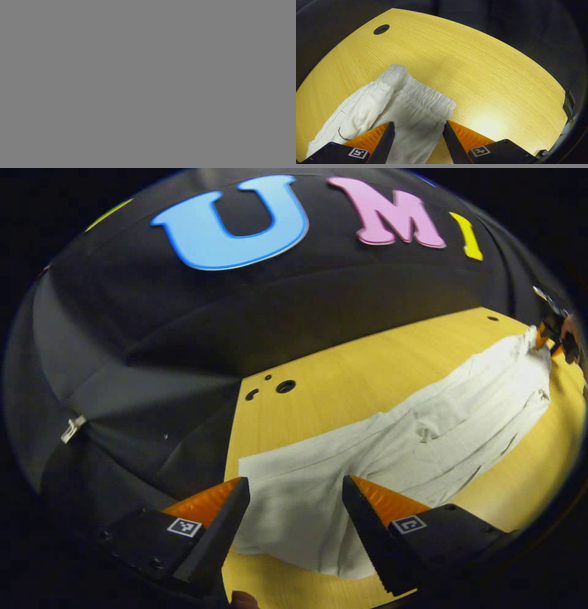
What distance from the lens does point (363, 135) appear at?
0.289 ft

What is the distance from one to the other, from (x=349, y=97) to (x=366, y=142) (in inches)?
5.19

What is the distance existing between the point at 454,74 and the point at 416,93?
0.235 ft

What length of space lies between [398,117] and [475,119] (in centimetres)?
11.0

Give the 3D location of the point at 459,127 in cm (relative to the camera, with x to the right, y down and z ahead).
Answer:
(2.3, 6.2, 12.7)

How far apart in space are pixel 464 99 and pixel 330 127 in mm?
251

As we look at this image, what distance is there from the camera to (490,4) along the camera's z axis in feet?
1.238

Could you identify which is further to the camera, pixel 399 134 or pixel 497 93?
pixel 497 93

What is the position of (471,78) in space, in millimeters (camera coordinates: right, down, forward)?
(50, -6, 184)

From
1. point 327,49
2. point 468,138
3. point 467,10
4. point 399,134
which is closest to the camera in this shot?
point 468,138

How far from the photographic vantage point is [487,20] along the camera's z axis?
1.504ft

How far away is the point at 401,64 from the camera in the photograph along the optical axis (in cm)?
20.5

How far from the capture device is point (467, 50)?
21.6 cm

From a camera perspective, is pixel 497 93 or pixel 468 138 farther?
pixel 497 93

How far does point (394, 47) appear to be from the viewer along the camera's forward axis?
23.2 centimetres

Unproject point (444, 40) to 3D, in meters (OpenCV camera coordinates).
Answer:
(0.008, -0.104, 0.234)

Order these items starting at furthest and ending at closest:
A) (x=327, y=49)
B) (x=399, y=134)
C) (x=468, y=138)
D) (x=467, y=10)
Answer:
1. (x=467, y=10)
2. (x=327, y=49)
3. (x=399, y=134)
4. (x=468, y=138)

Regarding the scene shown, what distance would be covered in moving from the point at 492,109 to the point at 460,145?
90 mm

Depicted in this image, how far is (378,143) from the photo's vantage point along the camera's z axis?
0.272 feet

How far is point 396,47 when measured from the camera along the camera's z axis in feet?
0.758

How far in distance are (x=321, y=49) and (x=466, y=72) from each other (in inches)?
18.03

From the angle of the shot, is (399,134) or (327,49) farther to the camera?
(327,49)

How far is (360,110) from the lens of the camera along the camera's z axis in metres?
0.133
